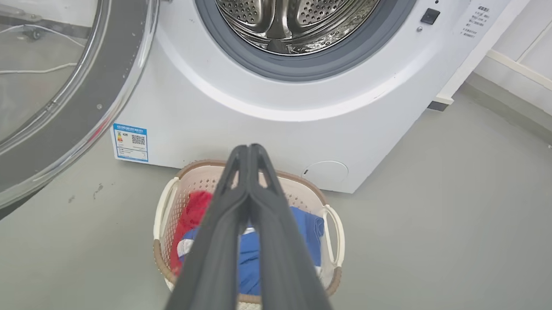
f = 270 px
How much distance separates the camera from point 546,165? 122.8 cm.
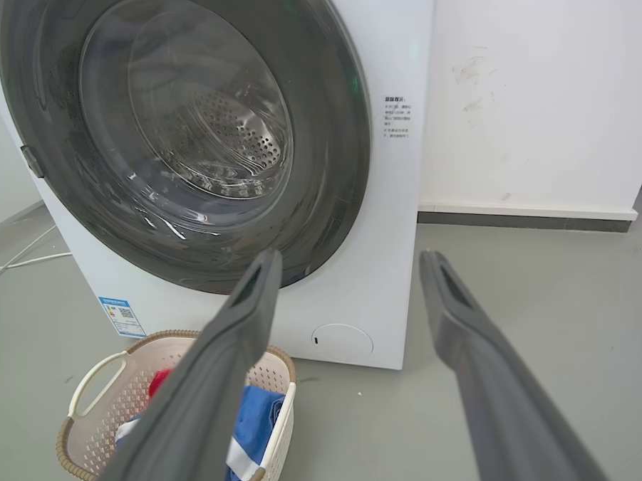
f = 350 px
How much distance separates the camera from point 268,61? 37.8 cm.
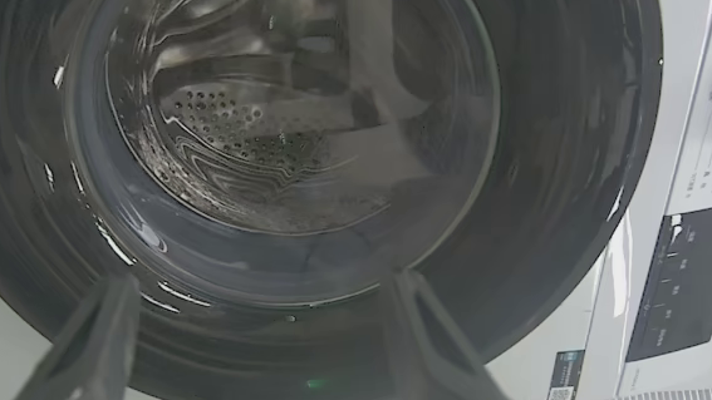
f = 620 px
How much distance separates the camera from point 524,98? 43.4 cm.
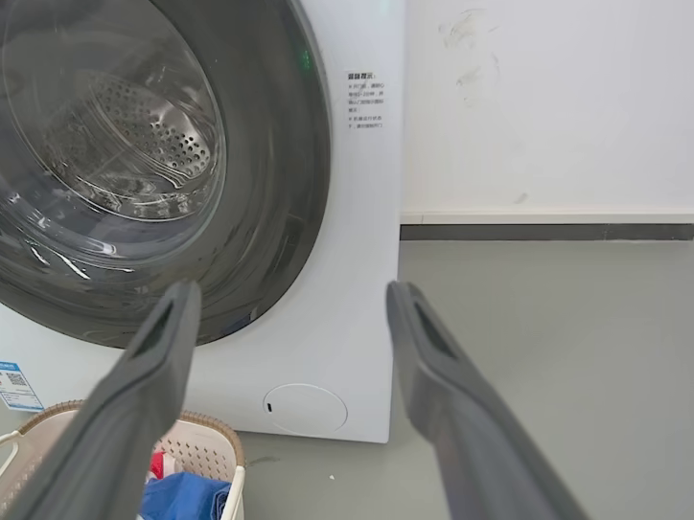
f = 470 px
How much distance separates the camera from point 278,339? 56.4 cm.
